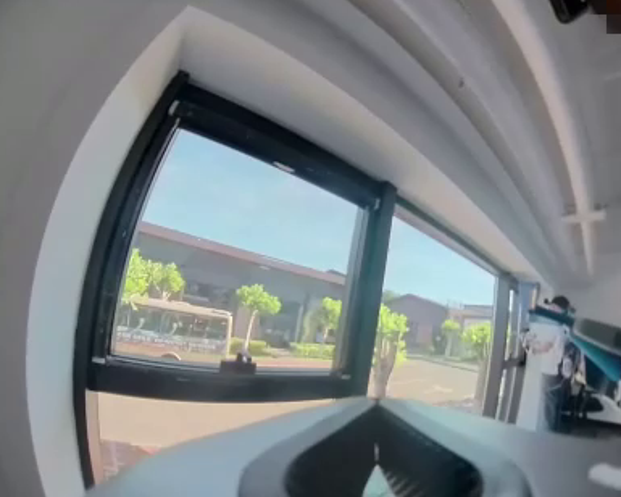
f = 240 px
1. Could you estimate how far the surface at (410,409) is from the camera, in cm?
7.7 centimetres
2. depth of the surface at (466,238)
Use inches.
47.0 inches
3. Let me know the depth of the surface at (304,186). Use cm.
88.4 centimetres
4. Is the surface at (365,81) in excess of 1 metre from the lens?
No
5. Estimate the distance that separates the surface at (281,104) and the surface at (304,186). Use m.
0.286 metres
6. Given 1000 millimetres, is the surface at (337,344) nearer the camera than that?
Yes
